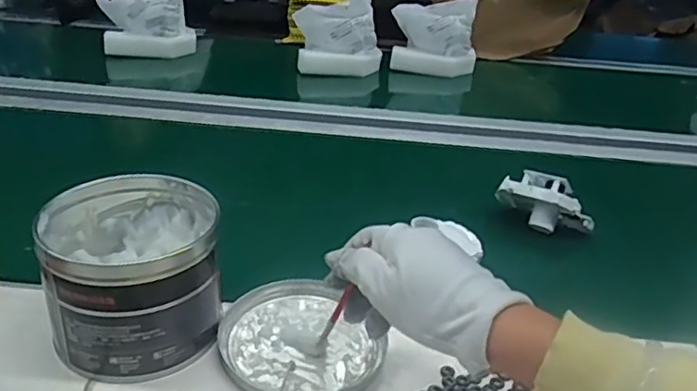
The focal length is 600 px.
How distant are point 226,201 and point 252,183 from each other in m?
0.098

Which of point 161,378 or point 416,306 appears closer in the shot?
point 416,306

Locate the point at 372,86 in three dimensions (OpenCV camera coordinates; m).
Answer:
(0.046, -0.206, 1.123)

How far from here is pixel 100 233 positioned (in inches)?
19.20

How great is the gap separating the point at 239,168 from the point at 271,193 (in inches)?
4.65

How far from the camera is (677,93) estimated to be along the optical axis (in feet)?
4.216

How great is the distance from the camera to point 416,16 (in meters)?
1.119

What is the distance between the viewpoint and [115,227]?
49.4cm

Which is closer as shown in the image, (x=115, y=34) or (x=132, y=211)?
(x=132, y=211)

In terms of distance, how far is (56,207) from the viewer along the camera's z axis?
0.432m

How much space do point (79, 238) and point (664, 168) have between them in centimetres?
85.9

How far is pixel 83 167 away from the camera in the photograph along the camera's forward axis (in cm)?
163.9

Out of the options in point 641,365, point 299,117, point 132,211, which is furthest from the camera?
point 299,117

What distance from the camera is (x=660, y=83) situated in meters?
1.308

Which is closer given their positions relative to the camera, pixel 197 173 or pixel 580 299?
pixel 580 299

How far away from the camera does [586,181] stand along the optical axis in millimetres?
1017

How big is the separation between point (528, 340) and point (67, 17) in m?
1.274

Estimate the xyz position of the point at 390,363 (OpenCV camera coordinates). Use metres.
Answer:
(0.032, 0.129, 0.459)

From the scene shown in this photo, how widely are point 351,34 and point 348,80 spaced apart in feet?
0.273

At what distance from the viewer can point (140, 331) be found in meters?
0.407

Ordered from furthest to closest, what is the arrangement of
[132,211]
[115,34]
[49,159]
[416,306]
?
[49,159] → [115,34] → [132,211] → [416,306]

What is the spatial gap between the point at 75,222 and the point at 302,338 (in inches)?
8.01

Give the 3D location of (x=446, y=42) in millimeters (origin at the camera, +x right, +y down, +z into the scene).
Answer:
(182, -287, 1115)
